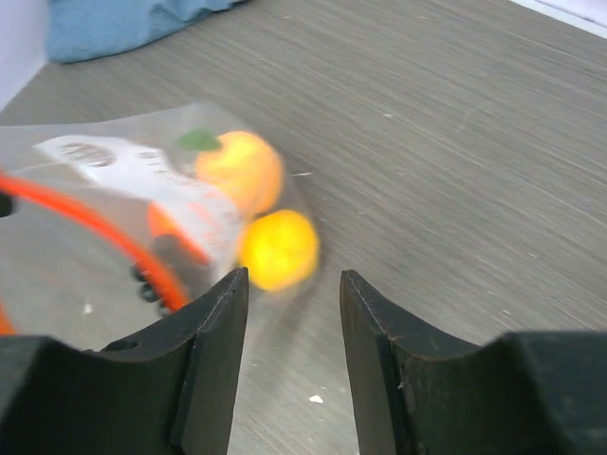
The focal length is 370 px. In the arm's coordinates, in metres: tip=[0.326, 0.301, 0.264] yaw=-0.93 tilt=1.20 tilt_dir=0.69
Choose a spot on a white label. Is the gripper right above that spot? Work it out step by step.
White label: pixel (134, 170)
Where the gripper would land: (330, 325)
Gap right in the picture ≈ -0.097 m
Gap up in the picture ≈ 0.071 m
Picture right, in the arm's axes = (cos(yaw), sin(yaw)) = (cos(-0.93), sin(-0.93)) = (0.598, -0.802)
Picture up, in the arm's axes = (-sin(yaw), cos(yaw)) = (0.802, 0.598)
Move = gap right * picture right + gap up * picture up = -0.097 * (0.598, -0.802) + 0.071 * (0.802, 0.598) = (-0.001, 0.120) m
New position = tip + move = (0.326, 0.301) + (-0.001, 0.120) = (0.325, 0.421) m
Distance to move = sqrt((-0.001)^2 + 0.120^2) = 0.120 m
Lined up (within 0.02 m)? 0.120 >= 0.02, so no
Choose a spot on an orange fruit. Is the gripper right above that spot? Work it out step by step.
Orange fruit: pixel (279, 251)
Where the gripper would land: (330, 325)
Gap right in the picture ≈ -0.040 m
Gap up in the picture ≈ 0.058 m
Picture right, in the arm's axes = (cos(yaw), sin(yaw)) = (cos(-0.93), sin(-0.93)) = (0.598, -0.802)
Picture up, in the arm's axes = (-sin(yaw), cos(yaw)) = (0.802, 0.598)
Move = gap right * picture right + gap up * picture up = -0.040 * (0.598, -0.802) + 0.058 * (0.802, 0.598) = (0.023, 0.067) m
New position = tip + move = (0.326, 0.301) + (0.023, 0.067) = (0.349, 0.368) m
Distance to move = sqrt(0.023^2 + 0.067^2) = 0.071 m
Lined up (within 0.02 m)? 0.071 >= 0.02, so no
